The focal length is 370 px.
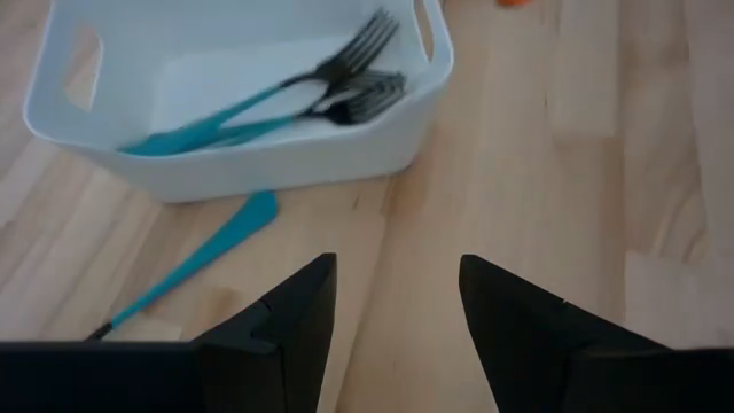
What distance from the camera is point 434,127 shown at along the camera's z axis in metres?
0.250

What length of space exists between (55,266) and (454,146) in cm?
25.3

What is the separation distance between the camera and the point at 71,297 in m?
0.209

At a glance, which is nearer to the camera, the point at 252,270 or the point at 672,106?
the point at 252,270

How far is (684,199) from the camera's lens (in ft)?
0.740

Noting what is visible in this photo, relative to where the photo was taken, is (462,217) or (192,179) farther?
(462,217)

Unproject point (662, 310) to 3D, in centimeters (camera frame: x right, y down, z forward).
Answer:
(15.9, 5.5, 20.0)

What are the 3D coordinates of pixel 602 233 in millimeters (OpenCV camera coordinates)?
(138, 14, 218)

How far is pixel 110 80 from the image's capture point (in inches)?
8.62

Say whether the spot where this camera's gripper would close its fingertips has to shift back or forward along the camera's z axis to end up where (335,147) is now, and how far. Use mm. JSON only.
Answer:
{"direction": "forward", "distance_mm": 82}

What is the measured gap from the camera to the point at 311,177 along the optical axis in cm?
22.1

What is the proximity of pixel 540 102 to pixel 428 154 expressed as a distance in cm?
9.0

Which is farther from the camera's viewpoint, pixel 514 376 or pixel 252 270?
pixel 252 270

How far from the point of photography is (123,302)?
0.207 meters

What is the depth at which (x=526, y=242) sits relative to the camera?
0.711 feet

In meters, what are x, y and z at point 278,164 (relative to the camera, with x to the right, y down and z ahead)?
(-0.049, -0.024, 0.200)

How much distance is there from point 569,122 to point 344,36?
172 millimetres

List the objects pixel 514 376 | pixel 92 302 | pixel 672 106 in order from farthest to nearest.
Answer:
pixel 672 106 > pixel 92 302 > pixel 514 376

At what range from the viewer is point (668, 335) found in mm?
195

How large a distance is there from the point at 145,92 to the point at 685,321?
0.357m

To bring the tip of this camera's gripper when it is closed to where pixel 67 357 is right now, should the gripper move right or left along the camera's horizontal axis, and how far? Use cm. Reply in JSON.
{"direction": "left", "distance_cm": 3.8}

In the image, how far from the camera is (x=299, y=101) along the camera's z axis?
0.833 ft

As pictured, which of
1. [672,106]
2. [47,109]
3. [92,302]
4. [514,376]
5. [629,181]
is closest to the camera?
[514,376]

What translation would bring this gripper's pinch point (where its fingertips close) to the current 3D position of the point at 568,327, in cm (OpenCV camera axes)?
(2.5, 0.1, -4.5)

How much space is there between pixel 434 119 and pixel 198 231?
0.167 metres

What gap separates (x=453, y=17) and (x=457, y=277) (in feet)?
0.675

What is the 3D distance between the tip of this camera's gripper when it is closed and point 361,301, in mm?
101
